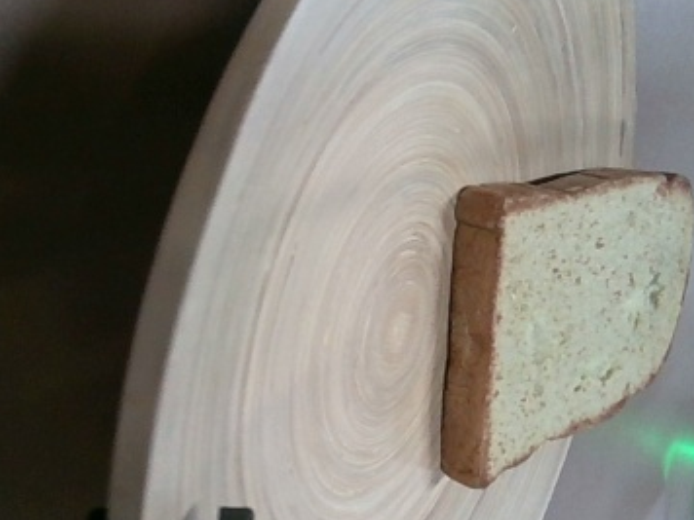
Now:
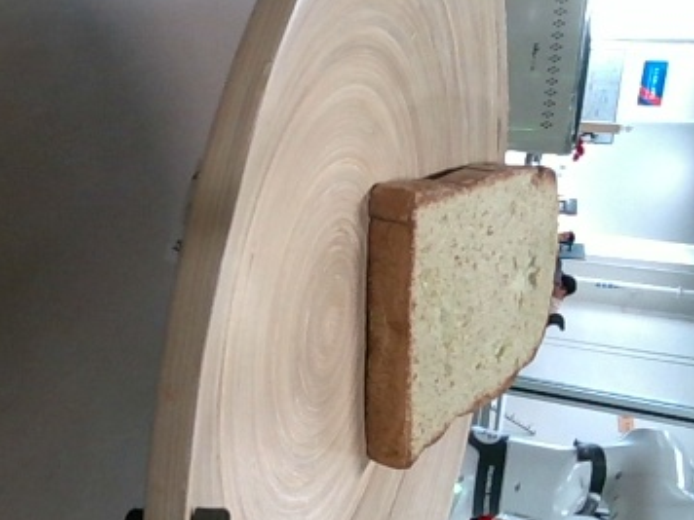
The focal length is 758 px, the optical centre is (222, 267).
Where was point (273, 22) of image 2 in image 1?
moved
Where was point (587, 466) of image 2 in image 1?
out of view
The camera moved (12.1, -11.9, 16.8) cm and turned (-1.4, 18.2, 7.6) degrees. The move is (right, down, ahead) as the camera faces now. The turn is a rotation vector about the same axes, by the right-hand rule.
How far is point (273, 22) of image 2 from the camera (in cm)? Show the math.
Match in image 1: it moved, so can't triangulate
Depth by eye ~ 12.9 cm
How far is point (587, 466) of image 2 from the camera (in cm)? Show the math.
Match in image 1: out of view, so can't triangulate
Depth by eye ~ 106.5 cm
